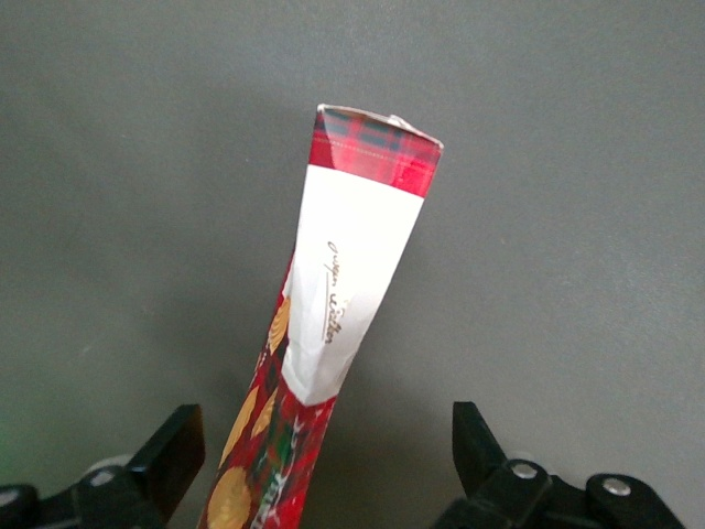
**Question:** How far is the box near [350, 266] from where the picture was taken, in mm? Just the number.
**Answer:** 134

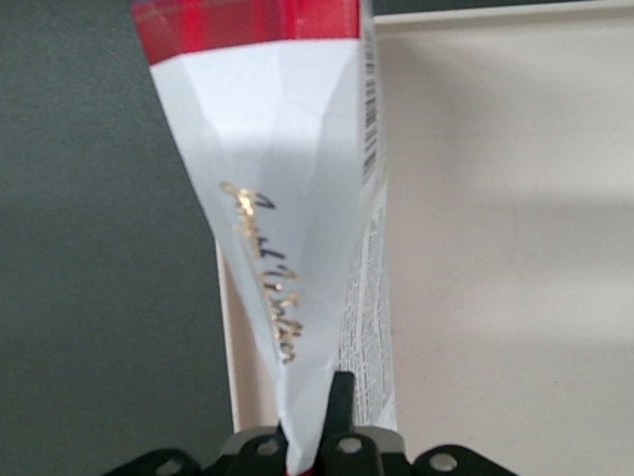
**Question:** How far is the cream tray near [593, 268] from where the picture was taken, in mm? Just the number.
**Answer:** 227

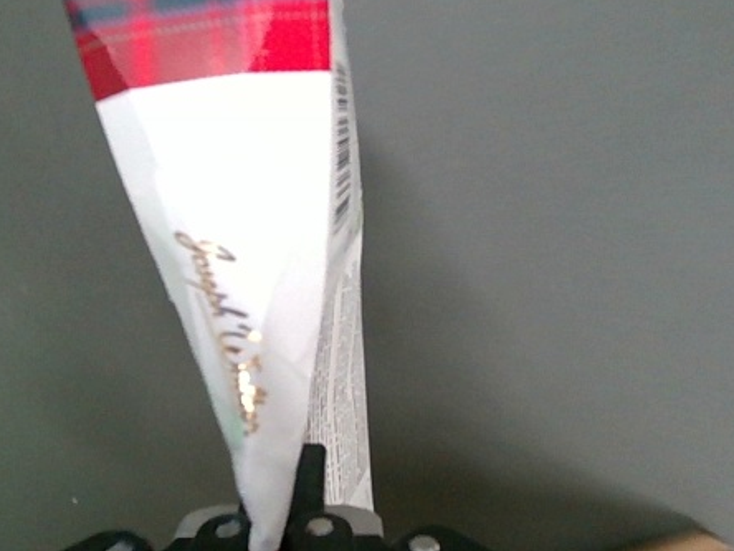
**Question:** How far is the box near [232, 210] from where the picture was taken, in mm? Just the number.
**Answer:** 105

